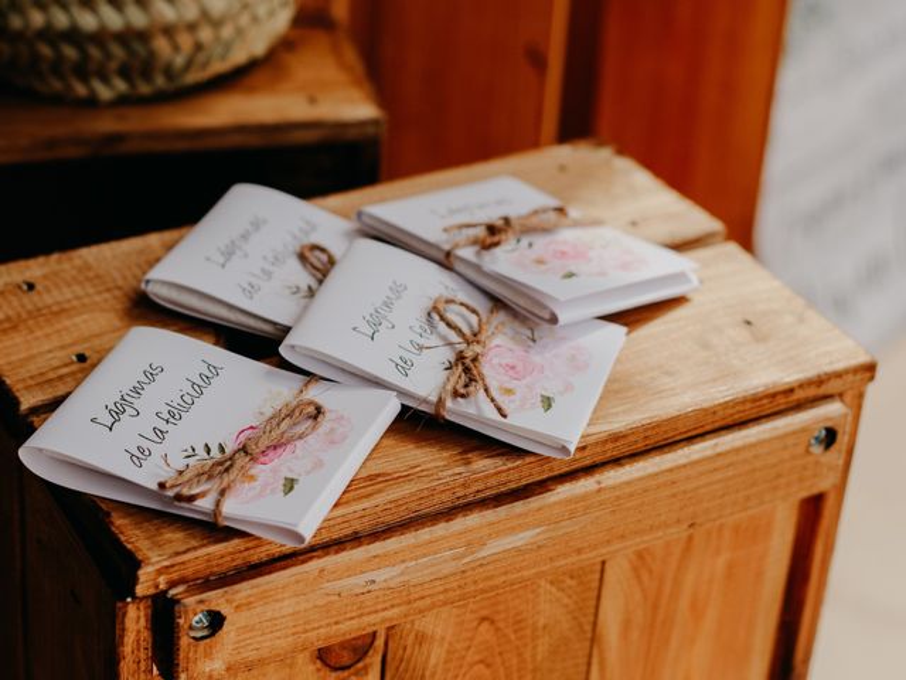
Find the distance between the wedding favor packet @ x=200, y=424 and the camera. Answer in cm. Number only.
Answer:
68.4
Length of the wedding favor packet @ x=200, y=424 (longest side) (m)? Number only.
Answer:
0.100
